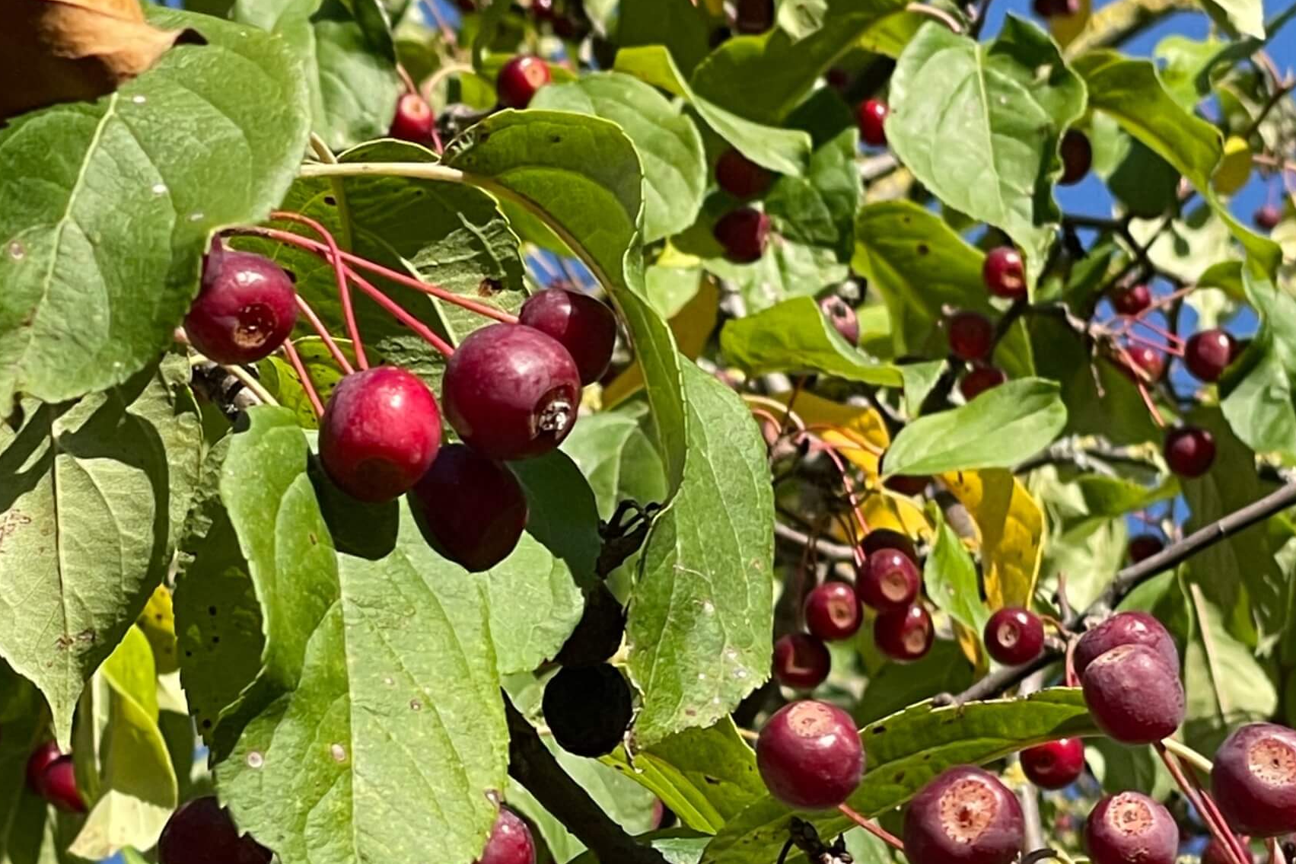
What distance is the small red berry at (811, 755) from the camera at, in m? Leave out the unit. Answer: 0.350
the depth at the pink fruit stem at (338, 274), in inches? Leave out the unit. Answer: 13.3
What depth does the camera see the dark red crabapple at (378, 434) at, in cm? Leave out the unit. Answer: 32.4
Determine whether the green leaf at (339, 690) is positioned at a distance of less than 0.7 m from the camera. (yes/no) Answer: Yes
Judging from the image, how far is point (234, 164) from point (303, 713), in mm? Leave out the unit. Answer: 59
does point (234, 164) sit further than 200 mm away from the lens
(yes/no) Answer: Yes
